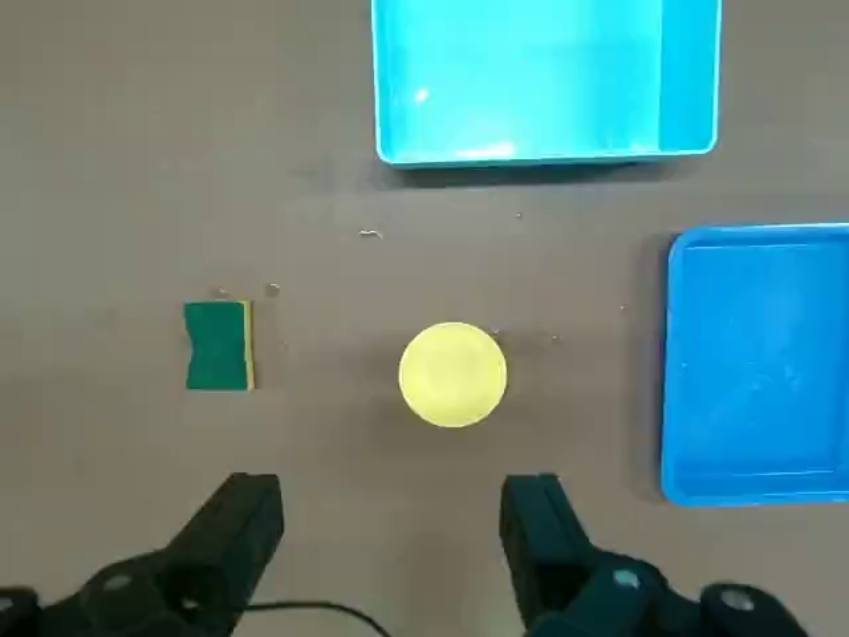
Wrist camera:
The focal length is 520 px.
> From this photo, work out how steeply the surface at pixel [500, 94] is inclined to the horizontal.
0°
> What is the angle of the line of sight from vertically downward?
8°
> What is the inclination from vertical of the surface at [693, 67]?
4°
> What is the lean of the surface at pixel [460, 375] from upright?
81°
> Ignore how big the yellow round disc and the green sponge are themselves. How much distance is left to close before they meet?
177mm
